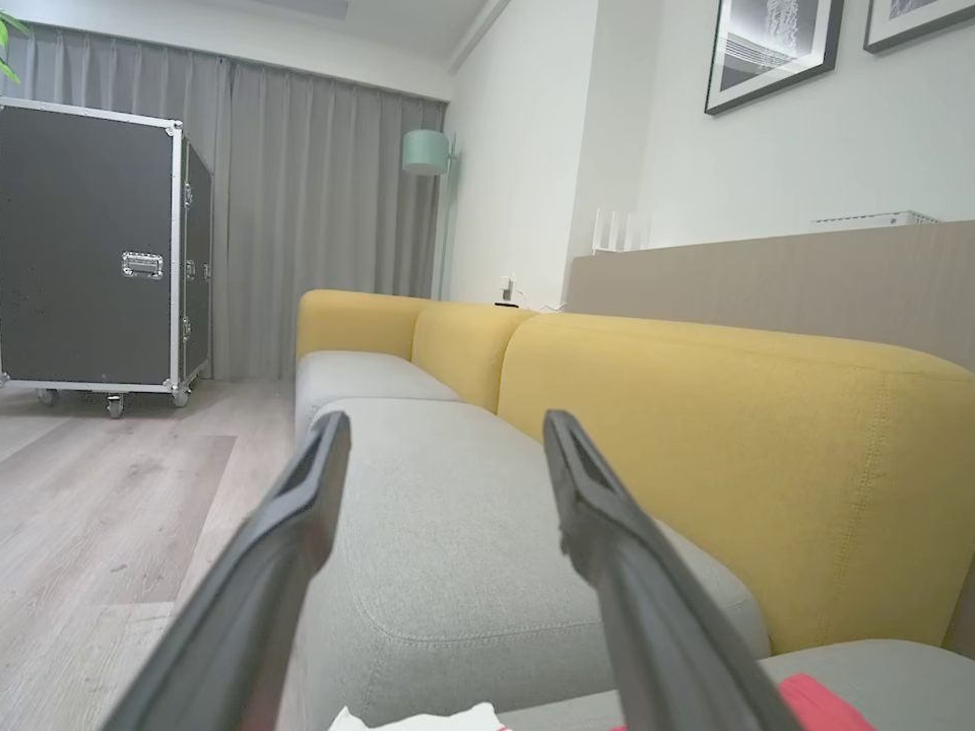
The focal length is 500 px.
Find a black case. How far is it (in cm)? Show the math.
Location: (98, 174)
Opposite edges: (100, 111), (100, 391)
Apparent span = 391 - 111 = 280 px
Actual span ≈ 116.8 cm
Depth = focal length * actual span / apparent span = 500 * 116.8 / 280 = 208.6 cm
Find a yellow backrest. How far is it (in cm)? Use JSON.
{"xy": [801, 445], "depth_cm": 66.4}
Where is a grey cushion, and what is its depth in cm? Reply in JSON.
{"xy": [449, 610], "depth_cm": 53.9}
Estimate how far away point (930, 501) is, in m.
0.608
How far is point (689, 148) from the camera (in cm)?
165.1
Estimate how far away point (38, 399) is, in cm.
236.9
